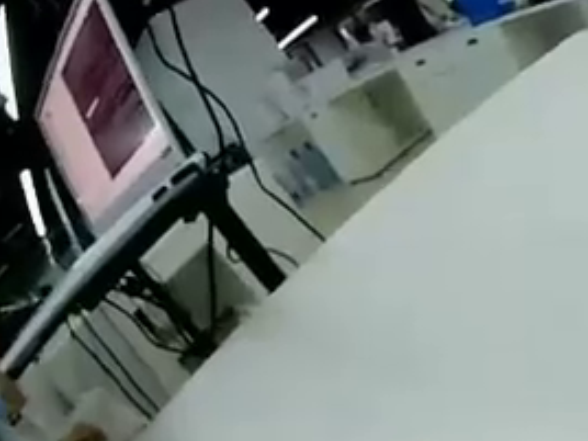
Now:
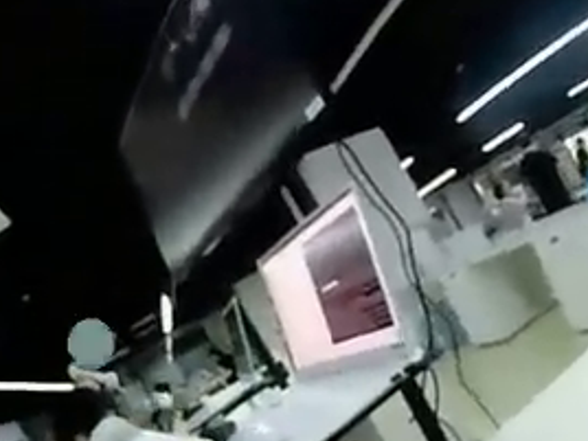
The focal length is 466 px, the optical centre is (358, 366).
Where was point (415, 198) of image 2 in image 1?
[275, 49]
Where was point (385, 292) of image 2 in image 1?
[141, 90]
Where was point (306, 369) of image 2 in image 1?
[101, 218]
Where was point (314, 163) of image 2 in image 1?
[157, 23]
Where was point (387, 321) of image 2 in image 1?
[149, 124]
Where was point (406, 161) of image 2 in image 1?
[262, 12]
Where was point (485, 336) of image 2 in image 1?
[355, 173]
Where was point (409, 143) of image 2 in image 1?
out of view
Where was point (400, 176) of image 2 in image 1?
[252, 25]
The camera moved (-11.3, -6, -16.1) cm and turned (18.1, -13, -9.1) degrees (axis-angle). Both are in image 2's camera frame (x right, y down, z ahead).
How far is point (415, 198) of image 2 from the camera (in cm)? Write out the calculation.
Match in image 1: (275, 49)
Lens distortion: too large to triangulate
Depth ≈ 466.1 cm
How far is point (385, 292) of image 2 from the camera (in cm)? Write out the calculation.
Match in image 1: (141, 90)
Lens distortion: too large to triangulate
Depth ≈ 60.1 cm
